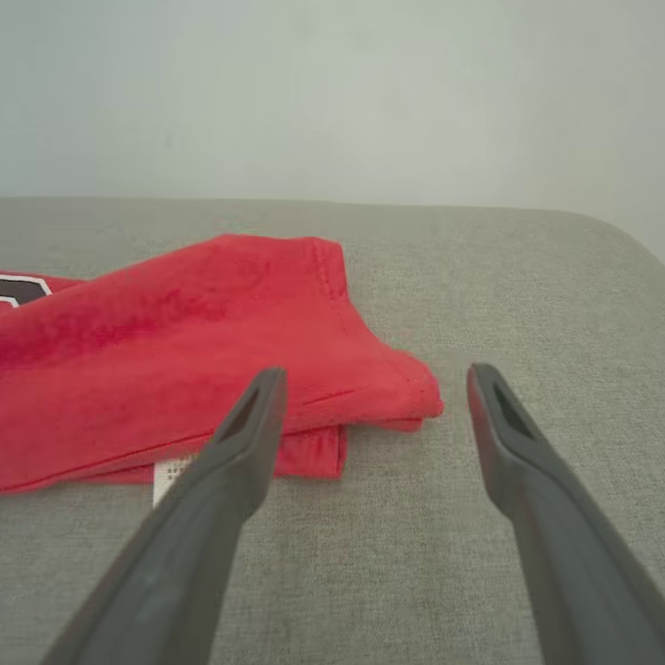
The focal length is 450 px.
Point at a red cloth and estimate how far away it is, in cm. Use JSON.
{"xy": [73, 391], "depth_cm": 18.5}
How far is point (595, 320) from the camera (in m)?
0.32
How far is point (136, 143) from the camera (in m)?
0.52
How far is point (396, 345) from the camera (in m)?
0.27
